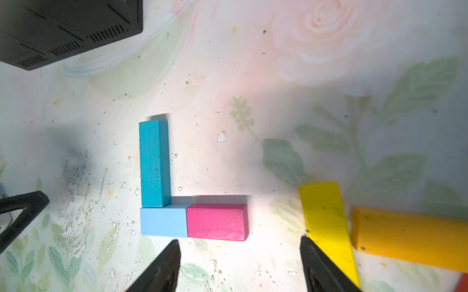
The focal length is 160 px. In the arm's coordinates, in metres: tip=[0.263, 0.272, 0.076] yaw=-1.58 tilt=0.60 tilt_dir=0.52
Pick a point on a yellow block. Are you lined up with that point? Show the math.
Yellow block: pixel (424, 239)
Spot straight below the gripper: (261, 209)
Gap right in the image ≈ 0.113 m
Gap up in the image ≈ -0.004 m
Image right, in the arm's axes = (cos(yaw), sin(yaw)) = (cos(-1.58), sin(-1.58)) = (-0.009, -1.000)
Image up, in the arm's axes = (-sin(yaw), cos(yaw)) = (1.000, -0.009)
Move = gap right × image right + gap up × image up = 0.113 × (-0.009, -1.000) + (-0.004) × (1.000, -0.009) = (-0.005, -0.113) m
Goal = tip + move = (0.263, 0.272) + (-0.005, -0.113) = (0.258, 0.159) m
Length of the move = √((-0.005)² + (-0.113)²) = 0.113 m
Lined up (within 0.02 m)? 0.113 ≥ 0.02, so no
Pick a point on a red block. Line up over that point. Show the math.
Red block: pixel (215, 221)
Spot straight below the gripper: (261, 209)
Gap right in the image ≈ -0.041 m
Gap up in the image ≈ -0.010 m
Image right, in the arm's axes = (cos(yaw), sin(yaw)) = (cos(-1.58), sin(-1.58)) = (-0.009, -1.000)
Image up, in the arm's axes = (-sin(yaw), cos(yaw)) = (1.000, -0.009)
Move = gap right × image right + gap up × image up = -0.041 × (-0.009, -1.000) + (-0.010) × (1.000, -0.009) = (-0.010, 0.041) m
Goal = tip + move = (0.263, 0.272) + (-0.010, 0.041) = (0.253, 0.313) m
Length of the move = √((-0.010)² + 0.041²) = 0.042 m
Lined up before the move (within 0.02 m)? 0.042 ≥ 0.02, so no
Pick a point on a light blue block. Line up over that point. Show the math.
Light blue block: pixel (155, 170)
Spot straight below the gripper: (261, 209)
Gap right in the image ≈ -0.113 m
Gap up in the image ≈ 0.031 m
Image right, in the arm's axes = (cos(yaw), sin(yaw)) = (cos(-1.58), sin(-1.58)) = (-0.009, -1.000)
Image up, in the arm's axes = (-sin(yaw), cos(yaw)) = (1.000, -0.009)
Move = gap right × image right + gap up × image up = -0.113 × (-0.009, -1.000) + 0.031 × (1.000, -0.009) = (0.032, 0.113) m
Goal = tip + move = (0.263, 0.272) + (0.032, 0.113) = (0.295, 0.385) m
Length of the move = √(0.032² + 0.113²) = 0.117 m
Lined up before the move (within 0.02 m)? 0.117 ≥ 0.02, so no
